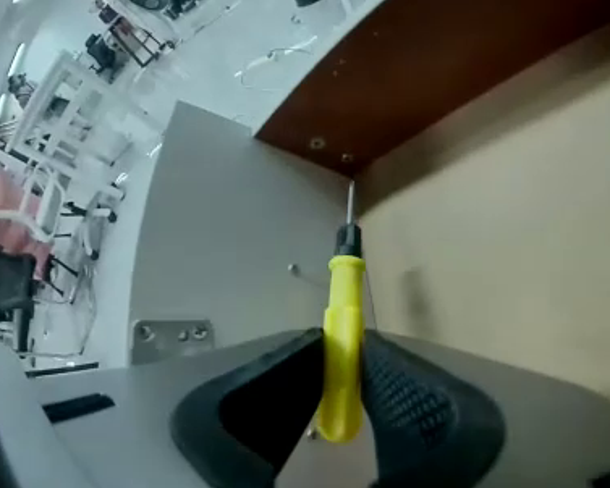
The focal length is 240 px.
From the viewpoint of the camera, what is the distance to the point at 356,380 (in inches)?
4.17

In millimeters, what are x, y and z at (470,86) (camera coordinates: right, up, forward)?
(99, 96, 110)

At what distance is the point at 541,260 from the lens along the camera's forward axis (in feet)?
0.304

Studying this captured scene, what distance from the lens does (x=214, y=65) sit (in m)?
1.437

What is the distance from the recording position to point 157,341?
0.100m

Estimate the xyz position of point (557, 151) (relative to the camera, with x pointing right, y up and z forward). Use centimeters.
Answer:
(13.3, 4.7, 8.3)

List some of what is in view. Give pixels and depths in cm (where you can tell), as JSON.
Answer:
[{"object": "open drawer", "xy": [583, 244]}, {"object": "screwdriver", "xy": [340, 341], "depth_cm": 11.0}]

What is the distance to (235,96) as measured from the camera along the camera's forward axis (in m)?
1.146

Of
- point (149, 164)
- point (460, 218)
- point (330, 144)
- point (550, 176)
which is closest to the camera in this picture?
point (550, 176)

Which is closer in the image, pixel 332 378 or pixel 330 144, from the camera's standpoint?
pixel 332 378

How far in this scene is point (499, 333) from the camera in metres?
0.108

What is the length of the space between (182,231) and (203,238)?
0.011 m

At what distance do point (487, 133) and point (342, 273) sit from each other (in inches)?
4.84

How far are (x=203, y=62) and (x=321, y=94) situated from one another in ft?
6.928

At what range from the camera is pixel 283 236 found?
15.8 cm

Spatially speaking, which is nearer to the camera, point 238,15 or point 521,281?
point 521,281

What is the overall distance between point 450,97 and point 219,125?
15.2cm

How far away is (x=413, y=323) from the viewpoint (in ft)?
0.491
